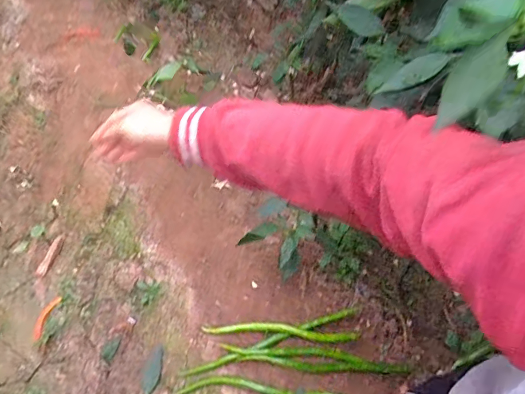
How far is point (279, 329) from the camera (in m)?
0.824
